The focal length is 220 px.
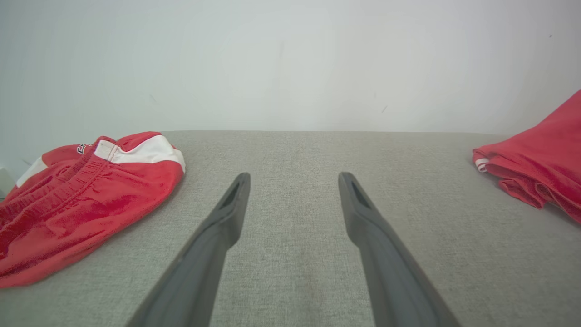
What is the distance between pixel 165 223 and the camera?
0.728 feet

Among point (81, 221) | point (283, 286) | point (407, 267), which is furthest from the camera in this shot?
point (81, 221)

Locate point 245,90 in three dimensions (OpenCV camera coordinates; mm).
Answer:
(-111, -205, 545)

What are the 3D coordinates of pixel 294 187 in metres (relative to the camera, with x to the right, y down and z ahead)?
(0.005, 0.017, 0.265)

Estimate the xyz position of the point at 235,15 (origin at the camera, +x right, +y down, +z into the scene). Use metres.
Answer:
(-0.118, -0.340, 0.466)

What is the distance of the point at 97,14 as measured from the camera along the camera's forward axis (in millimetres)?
453

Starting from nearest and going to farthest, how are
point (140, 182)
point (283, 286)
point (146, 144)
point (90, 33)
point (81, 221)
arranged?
point (283, 286)
point (81, 221)
point (140, 182)
point (146, 144)
point (90, 33)

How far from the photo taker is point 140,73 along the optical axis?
518mm

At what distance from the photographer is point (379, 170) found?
29.5 centimetres

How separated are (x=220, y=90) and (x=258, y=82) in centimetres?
9.6

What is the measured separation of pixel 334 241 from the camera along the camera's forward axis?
20.4 cm

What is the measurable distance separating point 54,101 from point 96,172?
1.799ft

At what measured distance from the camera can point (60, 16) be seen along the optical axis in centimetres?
44.9

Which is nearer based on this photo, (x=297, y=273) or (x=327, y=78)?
(x=297, y=273)

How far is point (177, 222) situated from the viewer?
22.4 cm

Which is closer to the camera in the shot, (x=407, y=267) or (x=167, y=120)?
(x=407, y=267)

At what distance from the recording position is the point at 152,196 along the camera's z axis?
0.757ft

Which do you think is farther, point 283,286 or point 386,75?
point 386,75

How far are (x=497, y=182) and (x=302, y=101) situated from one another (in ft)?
1.383

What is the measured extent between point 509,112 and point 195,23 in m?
0.836

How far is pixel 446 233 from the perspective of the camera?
8.26 inches

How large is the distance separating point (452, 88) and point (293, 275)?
631 mm

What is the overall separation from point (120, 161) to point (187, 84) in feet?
1.172
